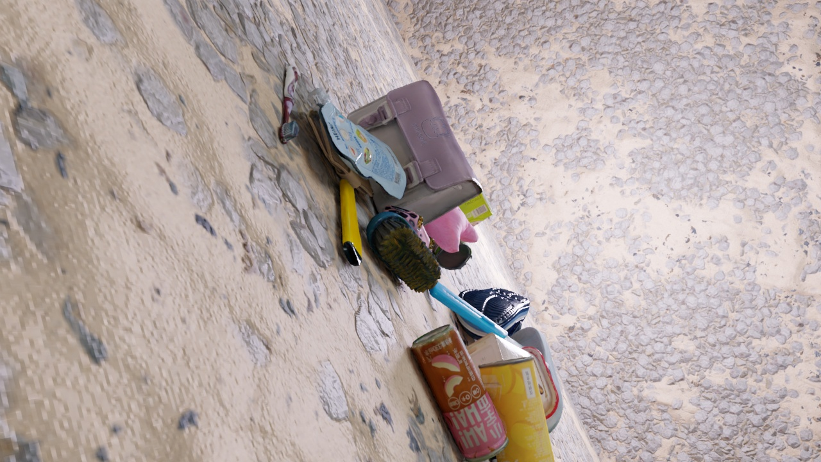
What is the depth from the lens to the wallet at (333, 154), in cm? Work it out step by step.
Opposite edges: (309, 111), (371, 195)
Physical size across the view ≈ 13.1 cm
Apparent size = √((371 - 309)² + (195 - 111)²) = 104 px
Focal length ≈ 590 px
Depth = focal length × physical size / apparent size = 590 × 13.1 / 104 = 74.3 cm
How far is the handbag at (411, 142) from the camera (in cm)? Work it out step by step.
Opposite edges: (380, 97), (438, 218)
Physical size across the view ≈ 19.7 cm
Apparent size = √((438 - 380)² + (218 - 97)²) = 134 px
Depth = focal length × physical size / apparent size = 590 × 19.7 / 134 = 86.7 cm
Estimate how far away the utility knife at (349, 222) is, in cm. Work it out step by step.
Opposite edges: (345, 179), (354, 266)
Physical size across the view ≈ 9.7 cm
Apparent size = √((354 - 345)² + (266 - 179)²) = 87 px
Depth = focal length × physical size / apparent size = 590 × 9.7 / 87 = 65.8 cm
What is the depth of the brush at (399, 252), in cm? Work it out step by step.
Opposite edges: (374, 216), (431, 289)
Physical size across the view ≈ 11.6 cm
Apparent size = √((431 - 374)² + (289 - 216)²) = 93 px
Depth = focal length × physical size / apparent size = 590 × 11.6 / 93 = 73.6 cm
